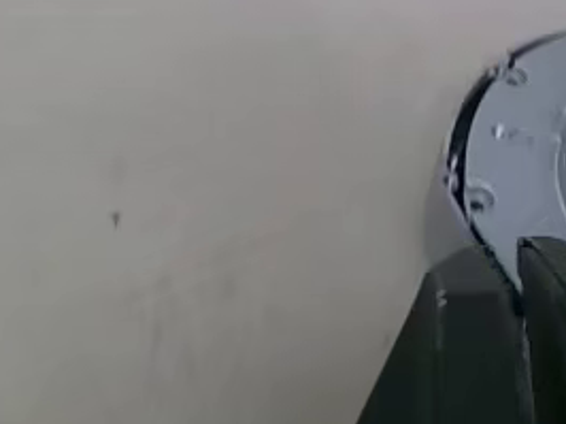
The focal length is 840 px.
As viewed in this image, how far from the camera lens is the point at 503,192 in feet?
0.48

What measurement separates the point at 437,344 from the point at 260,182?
0.396ft

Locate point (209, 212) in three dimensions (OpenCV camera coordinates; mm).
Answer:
(-15, 0, 187)

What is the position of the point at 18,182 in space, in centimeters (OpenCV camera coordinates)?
(-5.5, -0.6, 18.8)

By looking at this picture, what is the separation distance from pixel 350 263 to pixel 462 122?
0.04 m

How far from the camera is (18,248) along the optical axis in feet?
0.59

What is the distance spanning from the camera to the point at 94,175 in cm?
19.0

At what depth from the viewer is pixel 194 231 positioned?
0.607ft

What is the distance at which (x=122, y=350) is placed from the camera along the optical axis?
17.1 centimetres

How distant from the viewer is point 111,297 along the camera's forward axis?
17.7 cm

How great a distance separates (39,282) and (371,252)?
0.222ft

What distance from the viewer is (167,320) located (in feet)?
0.57

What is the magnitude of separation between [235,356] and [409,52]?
91 mm

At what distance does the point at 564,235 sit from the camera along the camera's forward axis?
0.14 m

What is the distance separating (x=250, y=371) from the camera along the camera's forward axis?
170 mm

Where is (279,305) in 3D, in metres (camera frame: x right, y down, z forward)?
(0.000, 0.019, 0.177)
